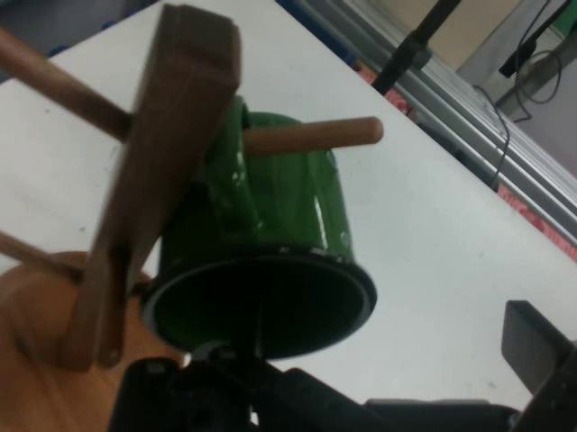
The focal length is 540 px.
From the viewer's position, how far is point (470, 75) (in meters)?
0.949

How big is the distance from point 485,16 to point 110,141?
615mm

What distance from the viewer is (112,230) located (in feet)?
0.706

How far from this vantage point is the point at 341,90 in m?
0.663

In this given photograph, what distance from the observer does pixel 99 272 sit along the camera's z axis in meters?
0.251

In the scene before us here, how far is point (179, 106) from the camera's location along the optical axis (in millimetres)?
155

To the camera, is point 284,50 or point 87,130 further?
point 284,50

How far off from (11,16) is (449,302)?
0.676 meters

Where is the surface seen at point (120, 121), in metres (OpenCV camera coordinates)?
(-0.053, -0.029, 0.172)

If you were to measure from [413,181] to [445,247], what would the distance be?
0.281 feet

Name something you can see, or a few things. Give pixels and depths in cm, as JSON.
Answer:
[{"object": "green mug", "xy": [279, 206], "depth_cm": 19.3}]

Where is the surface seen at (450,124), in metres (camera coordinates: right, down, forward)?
(0.257, -0.145, 0.875)

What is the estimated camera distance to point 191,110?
0.512ft

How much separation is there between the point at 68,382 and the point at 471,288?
40.7 centimetres

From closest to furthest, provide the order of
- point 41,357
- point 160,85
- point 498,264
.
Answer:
1. point 160,85
2. point 41,357
3. point 498,264

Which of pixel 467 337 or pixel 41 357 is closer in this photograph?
pixel 41 357

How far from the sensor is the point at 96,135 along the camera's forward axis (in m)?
0.489

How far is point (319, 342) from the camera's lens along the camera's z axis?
0.238m
